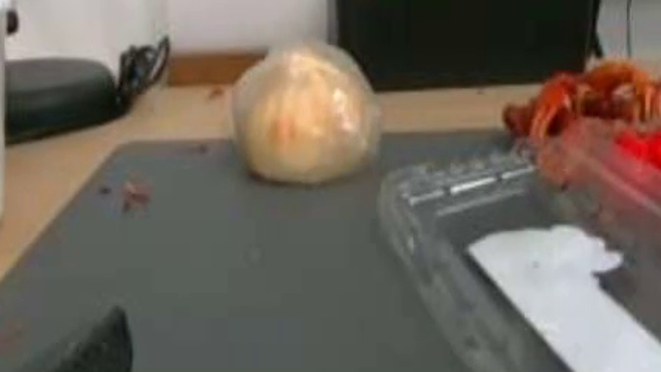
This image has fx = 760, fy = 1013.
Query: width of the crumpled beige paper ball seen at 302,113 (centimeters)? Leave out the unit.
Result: 8.8
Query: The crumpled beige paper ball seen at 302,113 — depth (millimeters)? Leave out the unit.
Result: 431
